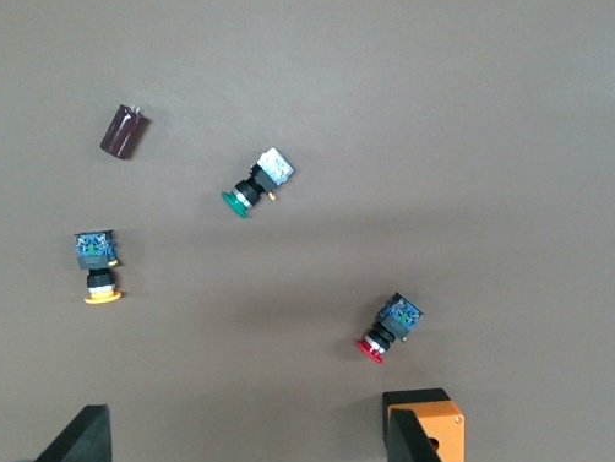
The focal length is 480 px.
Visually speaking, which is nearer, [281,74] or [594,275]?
[281,74]

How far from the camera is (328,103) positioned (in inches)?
20.39

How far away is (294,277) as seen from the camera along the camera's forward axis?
0.548 m

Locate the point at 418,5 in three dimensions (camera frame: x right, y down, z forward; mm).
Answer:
(116, -236, 508)

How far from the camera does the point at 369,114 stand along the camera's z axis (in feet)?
1.716

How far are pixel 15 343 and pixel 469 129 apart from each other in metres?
0.579

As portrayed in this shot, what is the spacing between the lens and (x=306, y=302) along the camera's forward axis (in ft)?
1.815

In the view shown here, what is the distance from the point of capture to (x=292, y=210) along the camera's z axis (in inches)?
21.05

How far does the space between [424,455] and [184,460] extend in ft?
1.788

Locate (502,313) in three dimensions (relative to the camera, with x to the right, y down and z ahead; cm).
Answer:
(23.2, 9.8, 57.2)

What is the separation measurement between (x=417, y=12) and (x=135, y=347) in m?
0.489

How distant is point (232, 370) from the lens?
0.561 m

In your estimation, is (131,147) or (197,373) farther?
(197,373)

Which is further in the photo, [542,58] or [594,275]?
[594,275]

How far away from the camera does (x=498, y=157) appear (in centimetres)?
54.1

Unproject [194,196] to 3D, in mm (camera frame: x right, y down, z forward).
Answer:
(-127, -38, 525)

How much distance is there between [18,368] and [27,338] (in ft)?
0.132

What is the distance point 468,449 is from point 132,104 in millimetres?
576

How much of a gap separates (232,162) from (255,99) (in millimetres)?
71

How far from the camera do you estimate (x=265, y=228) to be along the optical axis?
0.536 meters

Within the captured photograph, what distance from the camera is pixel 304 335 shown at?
560mm
